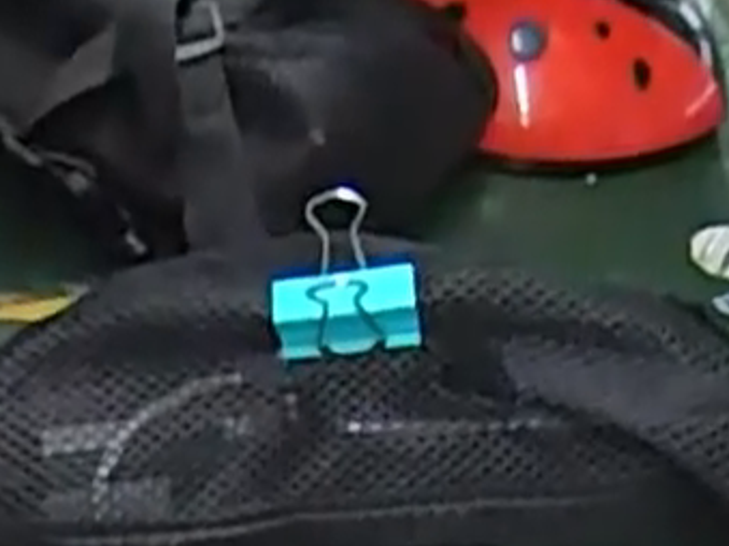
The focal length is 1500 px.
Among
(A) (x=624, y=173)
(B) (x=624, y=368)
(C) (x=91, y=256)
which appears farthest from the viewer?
(A) (x=624, y=173)

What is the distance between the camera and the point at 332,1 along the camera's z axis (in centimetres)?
56.0

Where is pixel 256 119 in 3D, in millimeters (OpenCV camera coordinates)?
(-39, -55, 542)

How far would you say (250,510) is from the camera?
436 millimetres

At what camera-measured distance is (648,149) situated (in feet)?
2.14

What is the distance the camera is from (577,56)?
0.63 metres

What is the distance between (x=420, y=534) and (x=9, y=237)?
0.662 feet

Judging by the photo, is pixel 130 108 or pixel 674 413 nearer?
pixel 674 413

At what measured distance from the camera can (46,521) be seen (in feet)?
1.41

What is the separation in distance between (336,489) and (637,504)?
87 mm

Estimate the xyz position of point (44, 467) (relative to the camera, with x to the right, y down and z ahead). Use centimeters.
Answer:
(-9.2, 5.6, 42.8)

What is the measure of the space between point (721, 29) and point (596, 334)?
0.35 metres

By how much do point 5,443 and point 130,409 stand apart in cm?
3.7

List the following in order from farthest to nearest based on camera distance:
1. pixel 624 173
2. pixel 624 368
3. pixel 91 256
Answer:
pixel 624 173 > pixel 91 256 > pixel 624 368

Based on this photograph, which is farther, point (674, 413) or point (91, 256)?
point (91, 256)

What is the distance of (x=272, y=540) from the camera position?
0.44 m

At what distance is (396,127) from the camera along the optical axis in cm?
55.9

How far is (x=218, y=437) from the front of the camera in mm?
433

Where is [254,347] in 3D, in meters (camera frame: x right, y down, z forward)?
(-0.032, 0.021, 0.431)

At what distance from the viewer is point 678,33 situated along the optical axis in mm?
648

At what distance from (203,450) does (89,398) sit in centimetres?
3.6

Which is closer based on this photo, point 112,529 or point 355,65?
point 112,529

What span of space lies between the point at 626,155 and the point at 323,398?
0.869ft
